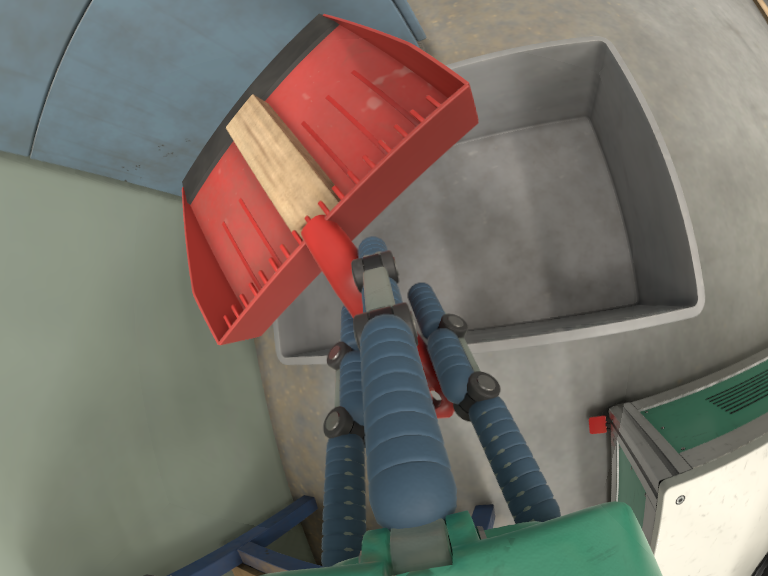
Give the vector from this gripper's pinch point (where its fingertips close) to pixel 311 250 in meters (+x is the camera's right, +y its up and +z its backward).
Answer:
(-0.042, 0.026, -0.002)

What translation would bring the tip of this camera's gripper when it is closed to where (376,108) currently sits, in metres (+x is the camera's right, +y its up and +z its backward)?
(-0.006, 0.139, -0.035)

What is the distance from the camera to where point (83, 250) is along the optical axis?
421 millimetres

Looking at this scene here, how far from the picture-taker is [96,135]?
0.35m

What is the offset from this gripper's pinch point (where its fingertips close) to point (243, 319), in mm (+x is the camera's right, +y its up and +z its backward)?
(-100, -17, -34)

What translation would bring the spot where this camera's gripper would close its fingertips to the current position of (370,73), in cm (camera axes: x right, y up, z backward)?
(-1.1, 17.4, -3.5)

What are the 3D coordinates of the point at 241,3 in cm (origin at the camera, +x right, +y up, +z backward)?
(-17.4, 34.8, -25.0)

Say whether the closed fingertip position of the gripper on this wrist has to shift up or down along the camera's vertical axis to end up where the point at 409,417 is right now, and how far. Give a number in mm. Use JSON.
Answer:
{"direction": "down", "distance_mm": 20}

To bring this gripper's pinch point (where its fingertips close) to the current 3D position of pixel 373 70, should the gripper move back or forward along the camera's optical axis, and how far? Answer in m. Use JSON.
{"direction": "forward", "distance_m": 0.034}

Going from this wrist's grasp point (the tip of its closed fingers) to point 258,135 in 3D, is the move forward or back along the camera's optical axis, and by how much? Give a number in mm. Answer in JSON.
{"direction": "forward", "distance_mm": 49}

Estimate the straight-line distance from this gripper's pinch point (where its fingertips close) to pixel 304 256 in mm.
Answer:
60

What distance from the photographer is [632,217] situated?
40.3 centimetres

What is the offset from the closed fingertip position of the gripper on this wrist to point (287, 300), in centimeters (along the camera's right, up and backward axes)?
(-7.5, -0.5, -6.1)

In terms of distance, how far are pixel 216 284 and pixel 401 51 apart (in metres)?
0.24

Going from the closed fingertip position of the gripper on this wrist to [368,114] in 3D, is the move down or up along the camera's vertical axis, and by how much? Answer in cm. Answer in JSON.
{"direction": "up", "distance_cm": 13.5}

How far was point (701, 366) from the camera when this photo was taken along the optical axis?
1.189 ft

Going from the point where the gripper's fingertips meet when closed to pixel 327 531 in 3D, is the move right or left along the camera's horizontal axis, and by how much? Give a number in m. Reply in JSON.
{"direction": "left", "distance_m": 0.020}

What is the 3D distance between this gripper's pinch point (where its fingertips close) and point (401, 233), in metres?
0.47

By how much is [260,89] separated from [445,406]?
31.3cm
